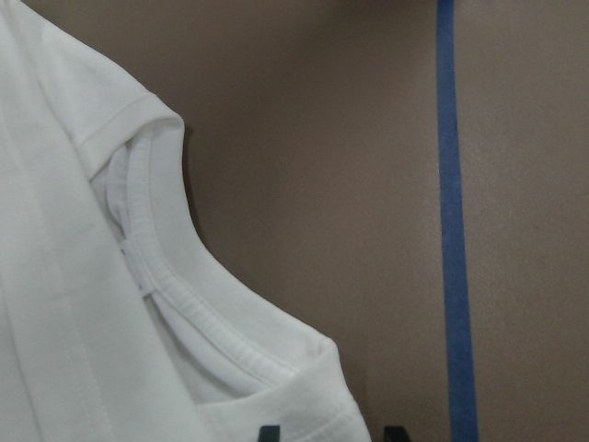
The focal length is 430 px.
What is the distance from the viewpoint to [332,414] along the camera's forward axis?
0.507ft

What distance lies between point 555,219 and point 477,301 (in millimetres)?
58

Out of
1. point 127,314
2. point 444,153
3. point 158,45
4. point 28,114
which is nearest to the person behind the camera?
point 127,314

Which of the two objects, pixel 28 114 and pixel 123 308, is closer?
pixel 123 308

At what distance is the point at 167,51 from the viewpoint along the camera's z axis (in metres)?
0.267

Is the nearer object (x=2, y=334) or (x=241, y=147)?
(x=2, y=334)

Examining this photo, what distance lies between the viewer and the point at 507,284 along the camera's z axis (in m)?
0.183

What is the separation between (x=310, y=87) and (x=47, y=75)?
161mm

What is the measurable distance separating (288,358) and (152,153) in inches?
4.99

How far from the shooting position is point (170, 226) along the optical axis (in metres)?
0.202

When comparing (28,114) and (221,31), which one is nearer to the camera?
(28,114)

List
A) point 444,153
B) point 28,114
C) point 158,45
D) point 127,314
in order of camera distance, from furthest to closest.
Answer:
point 158,45 > point 28,114 > point 444,153 > point 127,314

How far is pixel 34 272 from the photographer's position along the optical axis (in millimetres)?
189

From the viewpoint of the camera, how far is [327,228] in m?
0.200

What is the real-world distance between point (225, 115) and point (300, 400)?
0.154 m

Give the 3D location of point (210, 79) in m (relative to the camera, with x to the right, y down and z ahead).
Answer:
(-0.051, -0.083, 0.252)

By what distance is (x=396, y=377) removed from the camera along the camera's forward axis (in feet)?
0.549

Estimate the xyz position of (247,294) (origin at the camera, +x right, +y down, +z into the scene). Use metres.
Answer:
(-0.021, 0.032, 0.183)

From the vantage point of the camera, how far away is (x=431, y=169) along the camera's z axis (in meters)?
0.213

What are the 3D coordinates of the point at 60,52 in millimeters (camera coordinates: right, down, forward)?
(-147, -105, 265)

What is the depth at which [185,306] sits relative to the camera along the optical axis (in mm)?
182

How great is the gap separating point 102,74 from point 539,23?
0.870 ft

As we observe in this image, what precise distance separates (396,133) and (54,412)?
197mm
